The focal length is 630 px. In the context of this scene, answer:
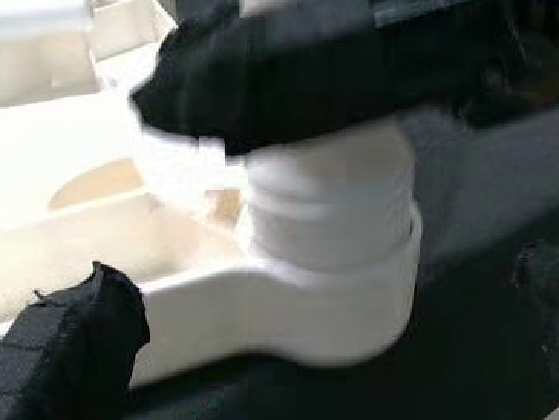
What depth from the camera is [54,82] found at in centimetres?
31.9

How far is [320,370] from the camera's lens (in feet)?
0.643

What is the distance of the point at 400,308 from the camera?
0.195 metres

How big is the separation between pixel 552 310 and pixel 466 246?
133mm

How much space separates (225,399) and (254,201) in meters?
0.059

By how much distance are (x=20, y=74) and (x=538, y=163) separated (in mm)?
252

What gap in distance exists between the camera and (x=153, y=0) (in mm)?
369

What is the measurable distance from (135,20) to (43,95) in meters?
0.081

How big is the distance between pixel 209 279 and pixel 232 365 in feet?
0.107

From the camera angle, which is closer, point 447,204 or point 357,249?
point 357,249

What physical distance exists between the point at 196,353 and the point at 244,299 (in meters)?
0.021

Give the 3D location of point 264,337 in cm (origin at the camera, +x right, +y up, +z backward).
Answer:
(-0.5, -3.9, -18.8)

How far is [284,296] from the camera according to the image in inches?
7.08

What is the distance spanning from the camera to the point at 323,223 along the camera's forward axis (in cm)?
16.7

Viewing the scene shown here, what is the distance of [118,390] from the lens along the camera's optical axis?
94mm

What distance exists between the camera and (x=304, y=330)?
185 mm

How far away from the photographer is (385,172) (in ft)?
0.539

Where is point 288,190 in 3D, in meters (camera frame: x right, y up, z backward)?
(0.002, 0.005, -0.163)

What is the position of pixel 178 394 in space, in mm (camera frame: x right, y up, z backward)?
(-30, -54, -182)
